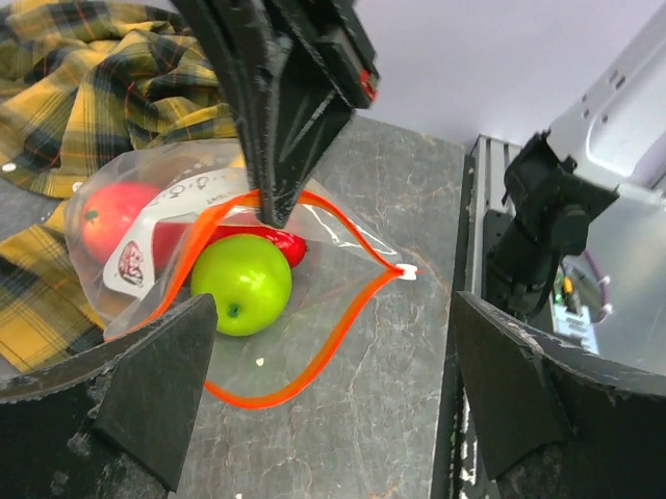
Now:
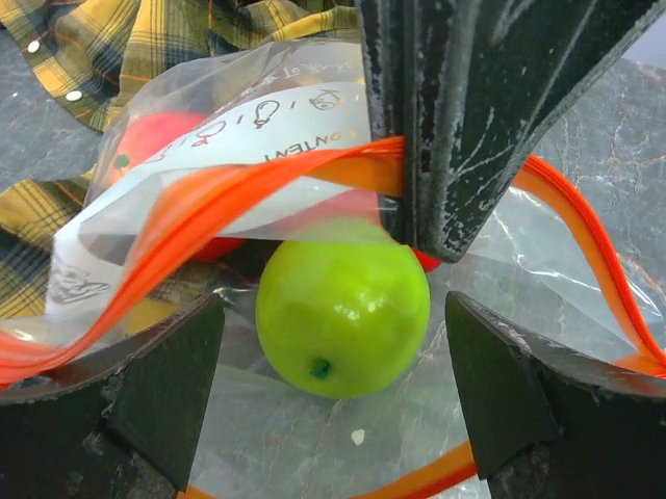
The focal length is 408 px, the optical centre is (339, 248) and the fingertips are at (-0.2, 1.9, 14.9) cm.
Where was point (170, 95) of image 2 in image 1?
[127, 172]
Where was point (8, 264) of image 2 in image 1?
[4, 285]
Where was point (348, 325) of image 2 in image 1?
[248, 287]
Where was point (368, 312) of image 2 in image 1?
[260, 278]
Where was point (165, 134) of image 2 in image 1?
[131, 196]
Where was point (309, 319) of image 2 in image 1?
[226, 283]
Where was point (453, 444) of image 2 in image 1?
[315, 355]
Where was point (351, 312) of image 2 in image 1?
[249, 279]
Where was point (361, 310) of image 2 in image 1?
[255, 278]
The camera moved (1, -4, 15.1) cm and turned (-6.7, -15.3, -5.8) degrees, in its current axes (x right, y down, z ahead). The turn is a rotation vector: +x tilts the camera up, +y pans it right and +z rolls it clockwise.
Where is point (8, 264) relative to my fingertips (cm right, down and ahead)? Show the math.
In image 1: (4, 285)
Lens distortion: small
Without the rotation = (4, 285) rotated by (6.7, 15.3, 5.8) degrees = (157, 211)
Disparity in x = 157 - 8 = 149 px
Pixels from centre = 157 - 339 = -182 px
Depth = (focal length * move right - pixels from centre * move ahead) / disparity = (408 * 1 - (-182) * 15.1) / 149 = (408 - (-2748.2)) / 149 = 3156.2 / 149 = 21.2 cm
Right of the camera ≈ -17.5 cm
Down from the camera ≈ 0.8 cm
Offset = (right, down, depth) - fingertips = (-17.5, 0.8, 21.2) - (-0.2, 1.9, 14.9) = (-17.3, -1.1, 6.3) cm
Between the fingers? no
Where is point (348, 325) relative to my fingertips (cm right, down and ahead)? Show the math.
In image 1: (248, 287)
Lens distortion: small
Without the rotation = (248, 287) rotated by (6.7, 15.3, 5.8) degrees = (358, 235)
Disparity in y = 235 - 325 = -90 px
Pixels from centre = 235 - 248 = -13 px
Depth = (focal length * move down - pixels from centre * move ahead) / disparity = (408 * (-4) - (-13) * 15.1) / (-90) = (-1632 - (-196.3)) / (-90) = -1435.7 / (-90) = 16.0 cm
Right of the camera = (x - centre x) * depth / focal length = (348 - 339) * 16.0 / 408 = 0.4 cm
Down from the camera = (y - centre y) * depth / focal length = (325 - 248) * 16.0 / 408 = 3.0 cm
Offset = (right, down, depth) - fingertips = (0.4, 3.0, 16.0) - (-0.2, 1.9, 14.9) = (0.6, 1.1, 1.1) cm
Between the fingers? maybe
